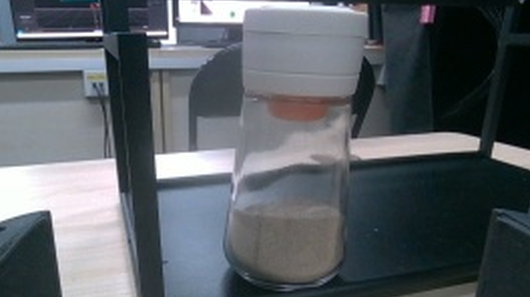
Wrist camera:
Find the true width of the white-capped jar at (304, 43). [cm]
about 6.1 cm

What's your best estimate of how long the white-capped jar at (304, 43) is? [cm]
about 15.1 cm

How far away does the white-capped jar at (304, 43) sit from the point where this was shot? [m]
about 0.203 m

